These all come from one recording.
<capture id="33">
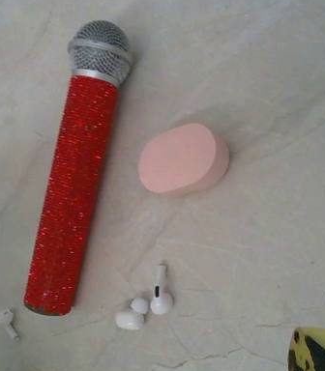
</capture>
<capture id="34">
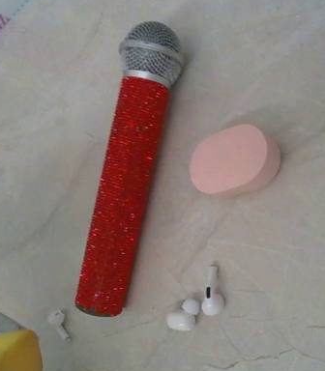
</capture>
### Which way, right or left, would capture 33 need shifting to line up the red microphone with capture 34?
Right

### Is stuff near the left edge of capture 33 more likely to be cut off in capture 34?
No

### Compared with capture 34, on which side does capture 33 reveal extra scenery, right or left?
Right

